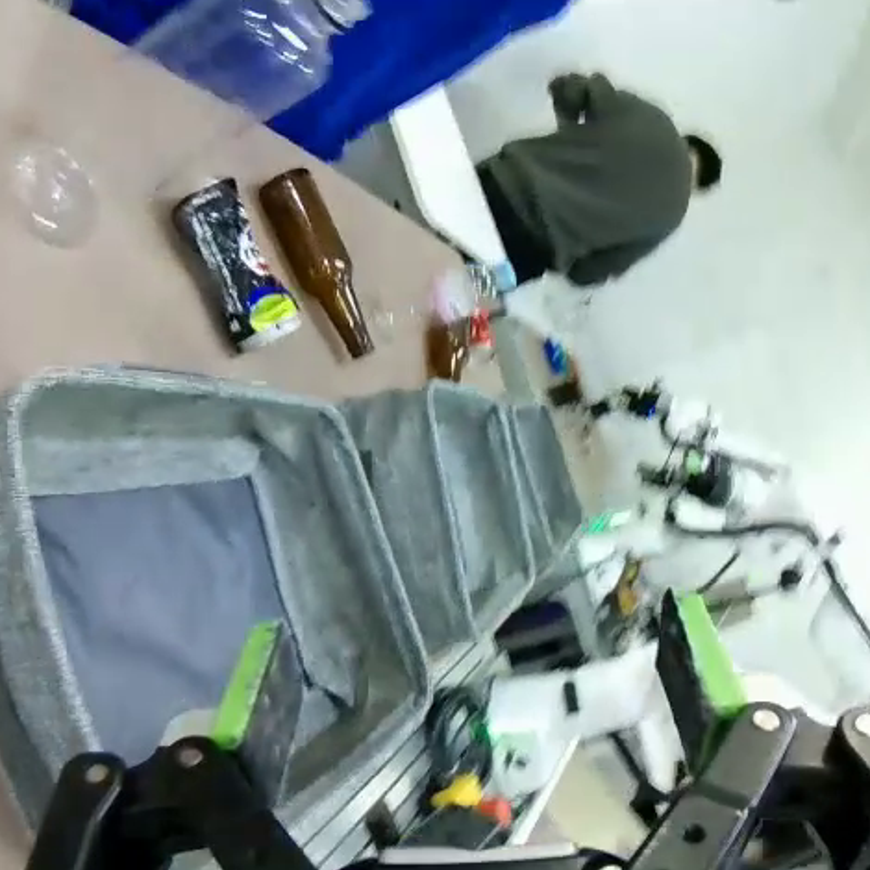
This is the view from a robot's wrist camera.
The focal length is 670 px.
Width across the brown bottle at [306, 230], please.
5.6 centimeters
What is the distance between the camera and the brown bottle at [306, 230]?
59.9 centimeters
